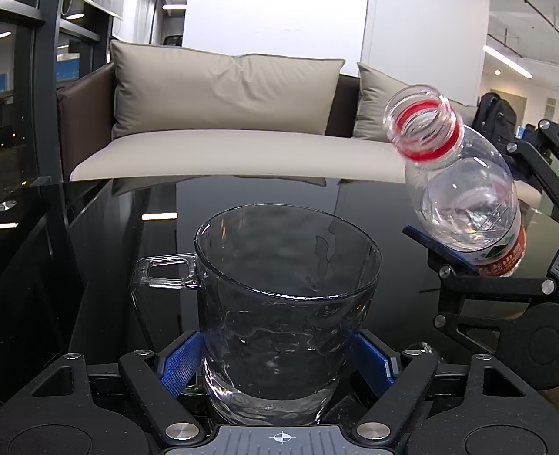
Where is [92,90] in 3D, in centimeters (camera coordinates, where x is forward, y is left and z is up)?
(75.9, 53.0, 40.3)

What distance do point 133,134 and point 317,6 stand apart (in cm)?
103.4

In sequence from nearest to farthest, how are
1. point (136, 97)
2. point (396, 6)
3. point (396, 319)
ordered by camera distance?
1. point (396, 319)
2. point (136, 97)
3. point (396, 6)

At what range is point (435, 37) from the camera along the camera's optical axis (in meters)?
1.460

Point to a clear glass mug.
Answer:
[286, 303]

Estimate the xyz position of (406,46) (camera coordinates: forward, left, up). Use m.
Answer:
(1.464, -0.677, 0.994)

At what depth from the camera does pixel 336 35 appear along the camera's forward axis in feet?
4.529

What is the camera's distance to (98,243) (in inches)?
11.64

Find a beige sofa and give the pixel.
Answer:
[225, 137]

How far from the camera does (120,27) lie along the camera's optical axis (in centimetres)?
265.5

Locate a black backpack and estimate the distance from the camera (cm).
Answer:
(497, 115), 128.8 cm

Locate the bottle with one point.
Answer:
[460,189]

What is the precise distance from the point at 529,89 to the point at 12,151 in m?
5.744

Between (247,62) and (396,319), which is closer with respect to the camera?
(396,319)

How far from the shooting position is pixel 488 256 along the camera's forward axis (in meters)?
0.159

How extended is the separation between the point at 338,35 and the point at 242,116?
2.348ft

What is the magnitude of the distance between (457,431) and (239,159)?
84.6cm

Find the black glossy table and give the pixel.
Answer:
(77, 268)

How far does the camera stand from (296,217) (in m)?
0.143

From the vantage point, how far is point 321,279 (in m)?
0.142

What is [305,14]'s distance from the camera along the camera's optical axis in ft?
4.270

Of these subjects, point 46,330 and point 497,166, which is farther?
point 46,330
